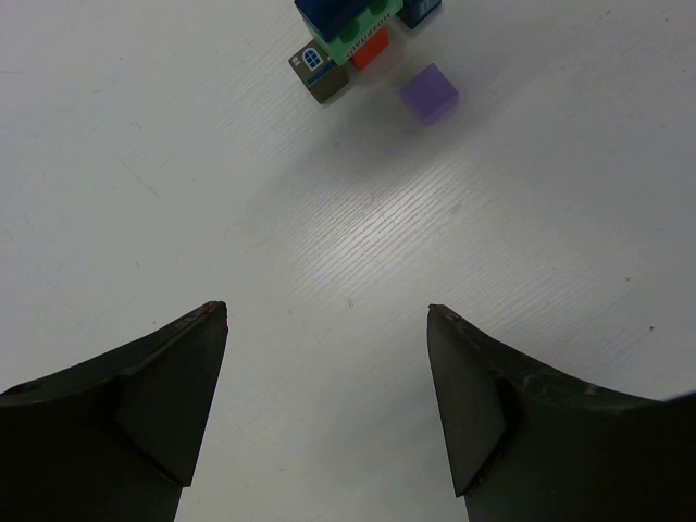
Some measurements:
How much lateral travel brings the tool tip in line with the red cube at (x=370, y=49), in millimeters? right: 26 millimeters
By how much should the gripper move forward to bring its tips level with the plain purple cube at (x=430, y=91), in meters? 0.201 meters
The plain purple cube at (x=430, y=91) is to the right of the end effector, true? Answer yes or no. yes
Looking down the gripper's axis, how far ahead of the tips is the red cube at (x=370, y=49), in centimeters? 23.4 centimeters
